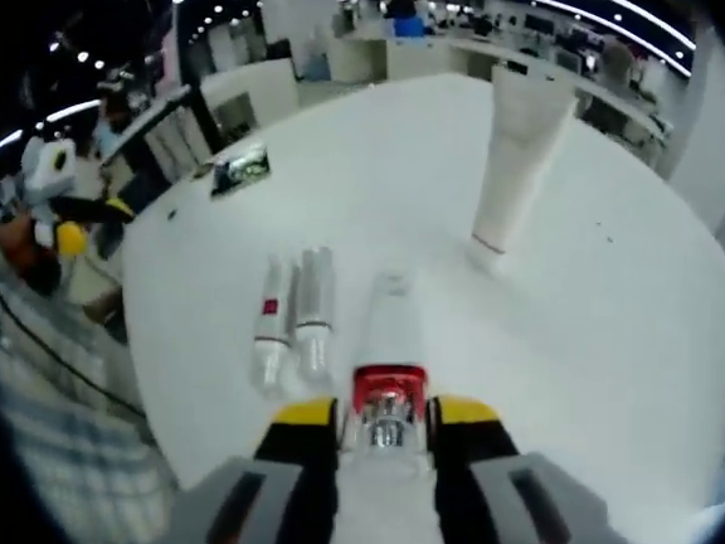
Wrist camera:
* **the white bottle near column 317, row 280 width:** 3.1 centimetres.
